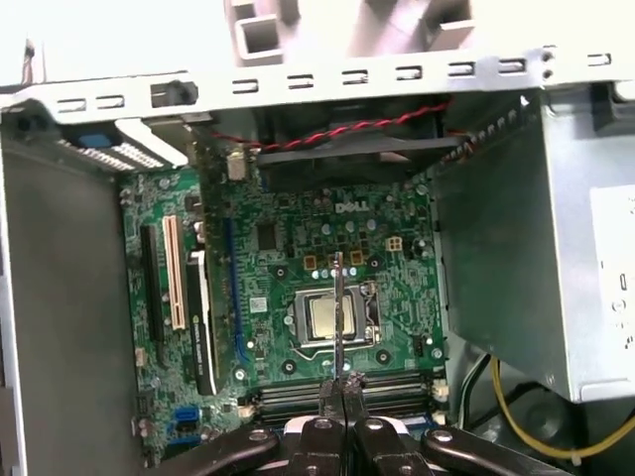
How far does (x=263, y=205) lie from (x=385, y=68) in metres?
0.174

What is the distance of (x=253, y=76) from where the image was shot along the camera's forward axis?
156 millimetres

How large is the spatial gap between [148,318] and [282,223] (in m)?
0.126

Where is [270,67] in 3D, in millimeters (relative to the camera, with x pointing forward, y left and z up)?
(156, 18, 70)

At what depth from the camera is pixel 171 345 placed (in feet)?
1.005

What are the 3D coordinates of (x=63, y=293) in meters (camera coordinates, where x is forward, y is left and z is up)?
(0.218, 0.142, -0.028)

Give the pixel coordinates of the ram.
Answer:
[337, 298]

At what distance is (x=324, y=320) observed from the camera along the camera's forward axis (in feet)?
1.004

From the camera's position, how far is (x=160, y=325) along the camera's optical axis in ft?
0.987

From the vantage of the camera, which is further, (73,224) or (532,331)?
(73,224)

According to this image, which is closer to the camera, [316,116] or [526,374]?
[316,116]

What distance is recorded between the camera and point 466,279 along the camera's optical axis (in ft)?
0.913

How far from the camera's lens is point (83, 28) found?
1.055 ft

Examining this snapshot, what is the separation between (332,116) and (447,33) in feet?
0.606

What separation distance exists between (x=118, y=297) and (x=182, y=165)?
0.111 metres

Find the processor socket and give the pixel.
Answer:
(328, 317)

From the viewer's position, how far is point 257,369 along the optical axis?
1.015 feet

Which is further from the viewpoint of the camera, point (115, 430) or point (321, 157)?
point (115, 430)

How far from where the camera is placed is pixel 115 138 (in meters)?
0.184
